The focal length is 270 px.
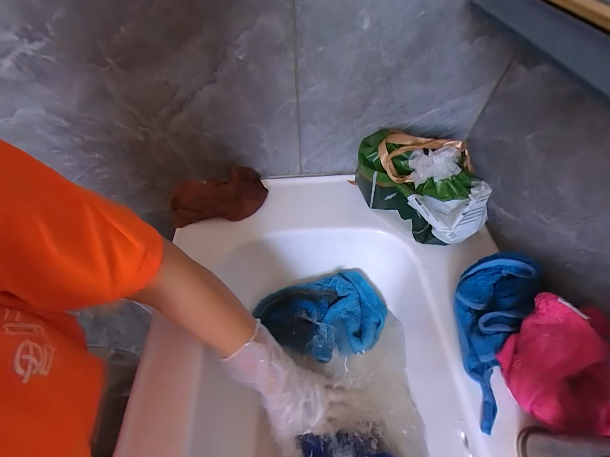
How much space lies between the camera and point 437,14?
30.0cm

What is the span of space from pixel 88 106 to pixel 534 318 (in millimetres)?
580

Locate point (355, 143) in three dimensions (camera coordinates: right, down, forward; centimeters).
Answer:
(8.2, -13.9, 43.3)

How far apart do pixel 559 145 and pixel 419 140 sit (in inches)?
5.73

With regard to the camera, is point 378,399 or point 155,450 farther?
point 378,399

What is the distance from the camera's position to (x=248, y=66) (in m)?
0.334

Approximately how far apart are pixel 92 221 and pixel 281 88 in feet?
0.890

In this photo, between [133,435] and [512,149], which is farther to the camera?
[512,149]

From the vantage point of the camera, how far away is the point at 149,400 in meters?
0.297

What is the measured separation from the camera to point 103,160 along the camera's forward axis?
43.7 centimetres

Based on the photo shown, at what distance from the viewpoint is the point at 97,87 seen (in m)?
0.344

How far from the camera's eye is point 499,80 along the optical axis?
14.13 inches

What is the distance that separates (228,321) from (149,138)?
30.7 cm

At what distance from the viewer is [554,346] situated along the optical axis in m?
0.246

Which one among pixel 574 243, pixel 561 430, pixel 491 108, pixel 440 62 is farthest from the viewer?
pixel 491 108

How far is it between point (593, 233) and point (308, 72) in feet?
1.170

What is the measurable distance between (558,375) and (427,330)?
17.6cm

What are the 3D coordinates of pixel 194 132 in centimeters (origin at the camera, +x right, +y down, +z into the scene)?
(-16.7, -14.5, 40.4)

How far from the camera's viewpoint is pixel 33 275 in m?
0.177

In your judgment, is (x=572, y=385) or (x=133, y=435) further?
(x=133, y=435)

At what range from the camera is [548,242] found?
1.012 feet

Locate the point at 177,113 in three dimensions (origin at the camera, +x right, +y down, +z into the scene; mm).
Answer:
(-180, -162, 377)

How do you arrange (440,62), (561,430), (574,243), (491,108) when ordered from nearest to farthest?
(561,430) → (574,243) → (440,62) → (491,108)
